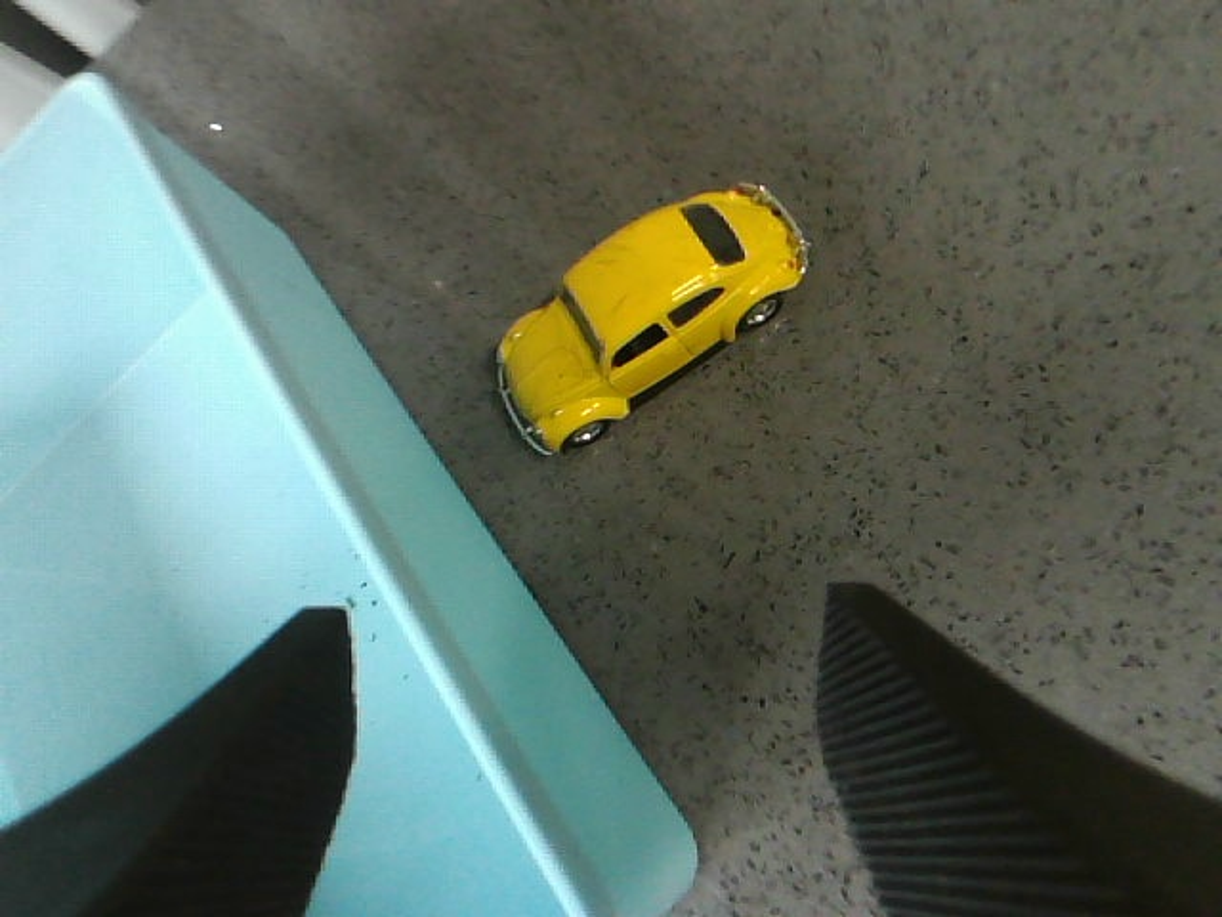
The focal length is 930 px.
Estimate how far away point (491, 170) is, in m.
0.367
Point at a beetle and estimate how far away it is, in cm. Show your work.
Location: (650, 316)
Edge pixels: (505, 405), (787, 211)
Apparent size = √((787 − 505)² + (405 − 211)²) = 342 px
Real size ≈ 11.2 cm
Depth = focal length × real size / apparent size = 930 × 11.2 / 342 = 30.5 cm
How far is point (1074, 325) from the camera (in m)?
0.270
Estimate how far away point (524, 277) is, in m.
0.347
